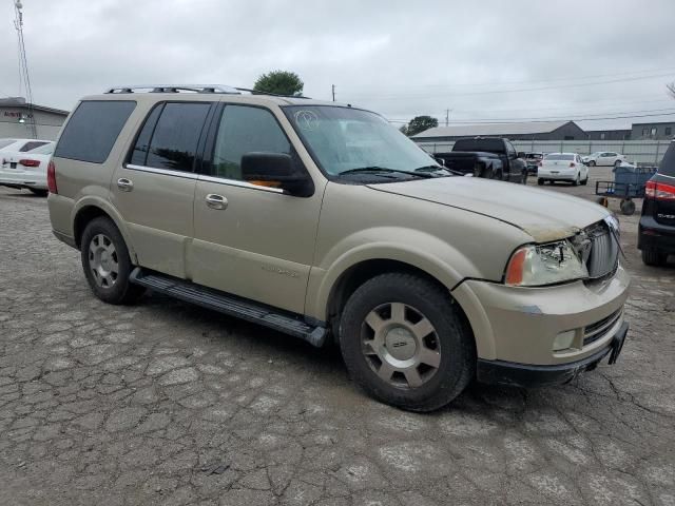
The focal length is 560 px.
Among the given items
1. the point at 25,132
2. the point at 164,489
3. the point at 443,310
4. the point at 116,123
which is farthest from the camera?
the point at 25,132

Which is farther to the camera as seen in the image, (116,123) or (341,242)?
(116,123)

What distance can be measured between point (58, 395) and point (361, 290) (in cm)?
196

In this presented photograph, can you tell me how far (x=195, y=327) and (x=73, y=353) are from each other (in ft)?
3.15

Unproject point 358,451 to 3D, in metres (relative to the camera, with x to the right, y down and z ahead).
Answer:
(0.11, 1.02, 2.90)

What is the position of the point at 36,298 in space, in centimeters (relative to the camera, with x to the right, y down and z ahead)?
(-285, 43, 535)

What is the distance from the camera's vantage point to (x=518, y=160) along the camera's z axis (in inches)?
779

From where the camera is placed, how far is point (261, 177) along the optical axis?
11.4ft

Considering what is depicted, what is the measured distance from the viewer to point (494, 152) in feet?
60.8

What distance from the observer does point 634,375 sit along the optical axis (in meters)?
3.98

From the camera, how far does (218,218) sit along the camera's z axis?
4016mm

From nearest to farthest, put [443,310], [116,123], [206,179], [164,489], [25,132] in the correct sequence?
[164,489] → [443,310] → [206,179] → [116,123] → [25,132]

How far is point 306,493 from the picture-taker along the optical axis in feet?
8.39

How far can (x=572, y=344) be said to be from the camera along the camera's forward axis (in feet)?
9.77

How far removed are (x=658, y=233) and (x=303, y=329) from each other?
16.3 feet

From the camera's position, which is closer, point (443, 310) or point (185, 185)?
point (443, 310)

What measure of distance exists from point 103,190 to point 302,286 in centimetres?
230

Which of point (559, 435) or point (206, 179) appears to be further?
point (206, 179)

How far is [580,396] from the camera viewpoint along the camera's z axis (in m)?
3.64

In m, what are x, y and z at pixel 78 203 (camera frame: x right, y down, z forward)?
(-2.34, -0.44, 5.09)

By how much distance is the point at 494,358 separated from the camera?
2971 millimetres

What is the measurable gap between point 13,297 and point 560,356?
16.1ft

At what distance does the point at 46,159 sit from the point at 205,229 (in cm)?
1189
